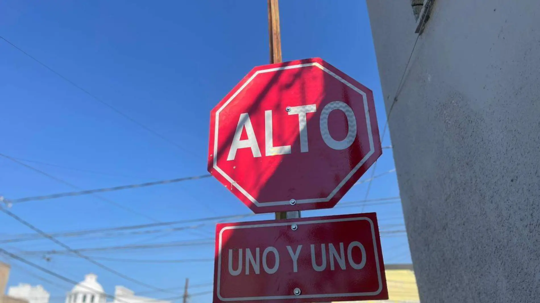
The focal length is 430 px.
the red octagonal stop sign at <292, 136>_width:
0.62 m
